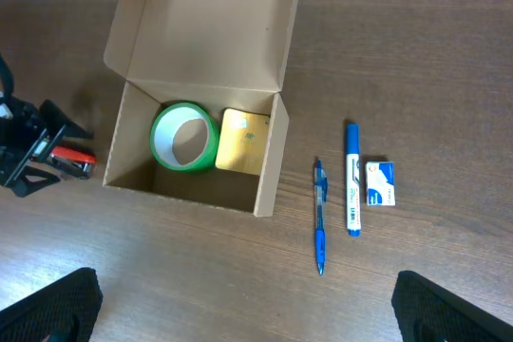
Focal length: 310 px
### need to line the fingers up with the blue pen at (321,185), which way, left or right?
right

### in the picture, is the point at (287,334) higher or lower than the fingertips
lower

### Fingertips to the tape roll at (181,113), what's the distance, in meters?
0.361

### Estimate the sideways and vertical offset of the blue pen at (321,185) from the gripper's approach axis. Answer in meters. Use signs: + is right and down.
(0.093, 0.112)

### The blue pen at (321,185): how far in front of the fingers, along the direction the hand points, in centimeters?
28.1

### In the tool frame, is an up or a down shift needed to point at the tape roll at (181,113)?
down

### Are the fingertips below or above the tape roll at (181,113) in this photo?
below

